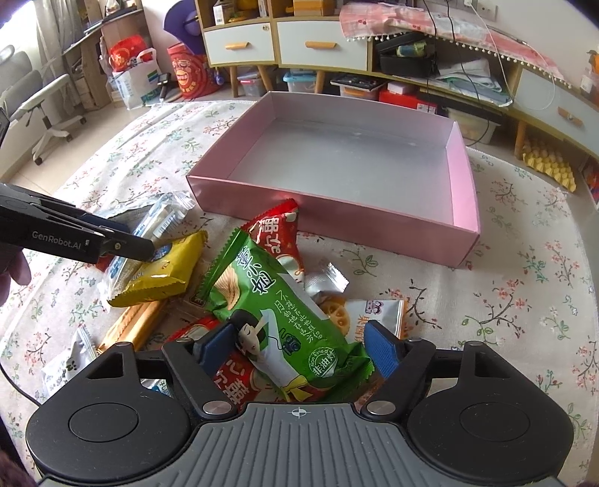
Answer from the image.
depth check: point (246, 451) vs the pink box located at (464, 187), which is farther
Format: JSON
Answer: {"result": "pink box located at (464, 187)"}
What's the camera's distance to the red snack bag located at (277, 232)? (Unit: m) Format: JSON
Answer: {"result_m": 0.198}
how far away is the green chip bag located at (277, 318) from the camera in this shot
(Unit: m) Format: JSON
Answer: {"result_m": 0.141}
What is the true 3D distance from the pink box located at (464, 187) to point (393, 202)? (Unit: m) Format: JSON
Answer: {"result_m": 0.073}
